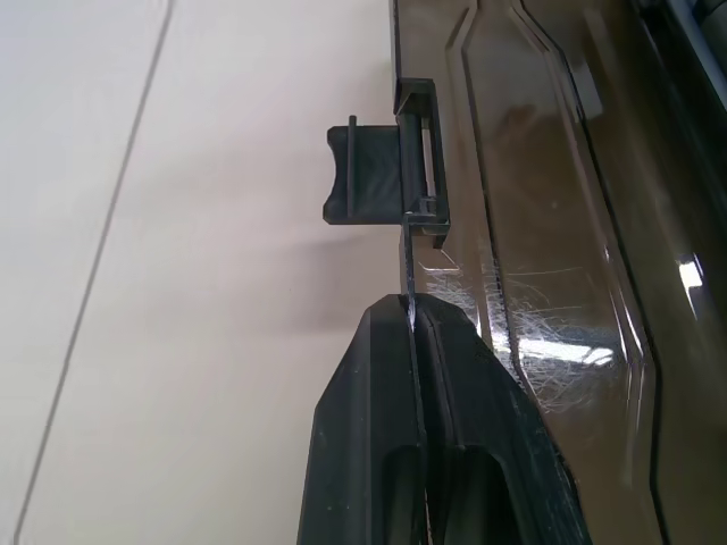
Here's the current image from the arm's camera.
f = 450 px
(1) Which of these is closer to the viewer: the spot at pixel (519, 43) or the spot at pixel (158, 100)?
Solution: The spot at pixel (519, 43).
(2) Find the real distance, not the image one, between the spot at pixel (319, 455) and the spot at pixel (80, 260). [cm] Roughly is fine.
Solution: 18 cm.
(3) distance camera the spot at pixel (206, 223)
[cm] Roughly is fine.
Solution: 19 cm.
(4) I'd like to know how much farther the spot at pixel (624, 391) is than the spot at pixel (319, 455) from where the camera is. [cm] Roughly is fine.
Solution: 4 cm.
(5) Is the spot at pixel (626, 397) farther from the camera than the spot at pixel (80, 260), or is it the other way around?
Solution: The spot at pixel (80, 260).
